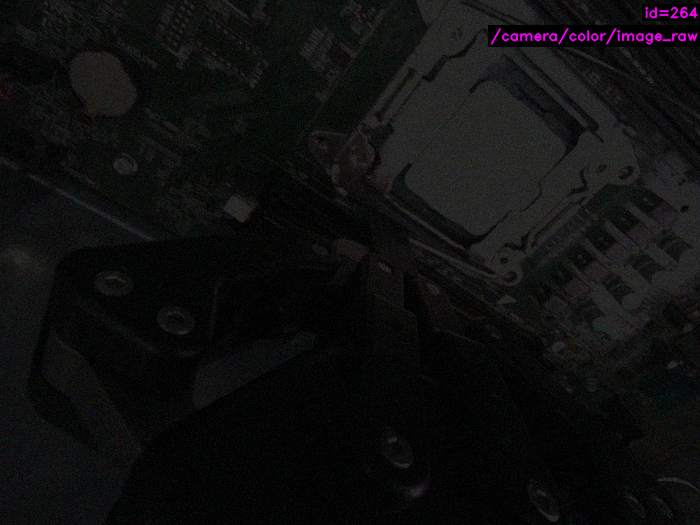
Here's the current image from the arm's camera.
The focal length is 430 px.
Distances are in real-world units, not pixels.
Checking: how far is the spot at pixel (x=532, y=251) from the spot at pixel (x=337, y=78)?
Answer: 9.8 cm
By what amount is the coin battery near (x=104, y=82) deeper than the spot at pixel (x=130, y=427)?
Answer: 7.0 cm
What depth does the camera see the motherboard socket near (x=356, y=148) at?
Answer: 14.5 cm
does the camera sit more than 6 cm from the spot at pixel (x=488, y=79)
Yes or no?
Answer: yes
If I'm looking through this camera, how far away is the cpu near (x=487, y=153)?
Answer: 14.4 cm
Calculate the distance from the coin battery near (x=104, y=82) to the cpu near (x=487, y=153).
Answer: 12.4 cm
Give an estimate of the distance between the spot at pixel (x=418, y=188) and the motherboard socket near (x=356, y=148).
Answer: 2.6 cm
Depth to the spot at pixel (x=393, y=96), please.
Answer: 13.7 cm
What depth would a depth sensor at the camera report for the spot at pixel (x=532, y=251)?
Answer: 16.9 cm
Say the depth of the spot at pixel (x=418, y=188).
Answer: 15.1 cm
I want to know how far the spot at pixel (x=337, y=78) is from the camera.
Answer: 13.9 cm
